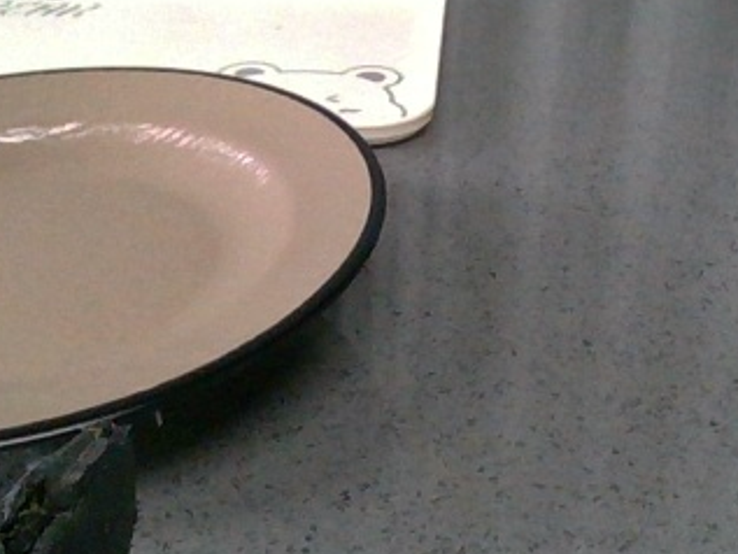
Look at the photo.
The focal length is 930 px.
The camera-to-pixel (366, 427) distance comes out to 275 millimeters.
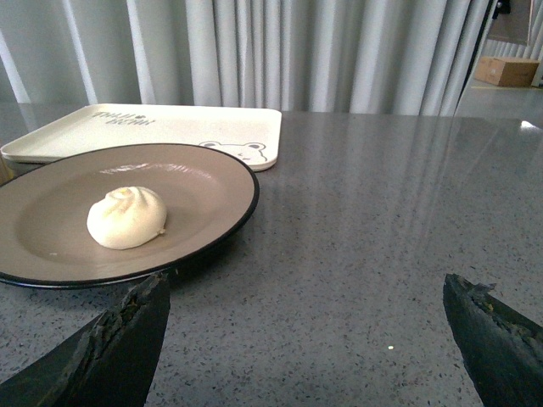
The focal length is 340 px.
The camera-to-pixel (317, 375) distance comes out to 197 millimeters.
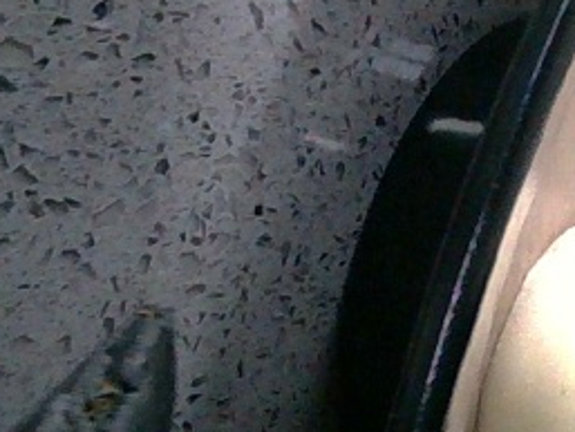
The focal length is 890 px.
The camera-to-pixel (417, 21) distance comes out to 148 millimeters.
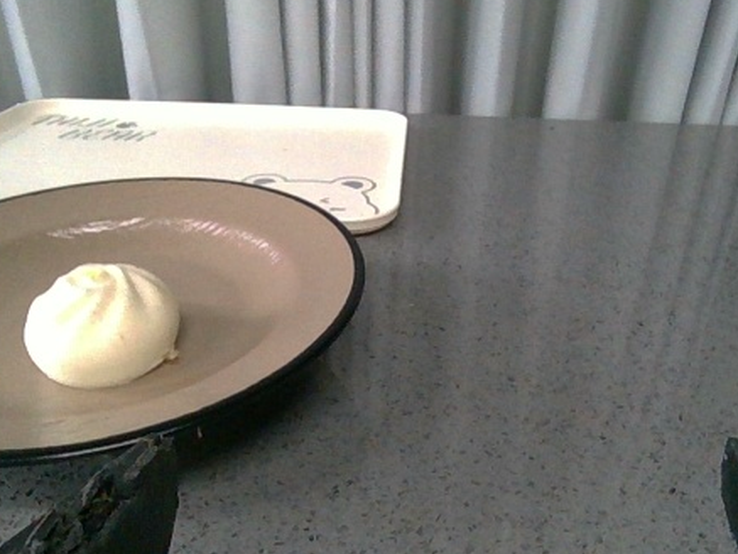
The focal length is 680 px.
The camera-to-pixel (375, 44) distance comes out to 699 millimeters.
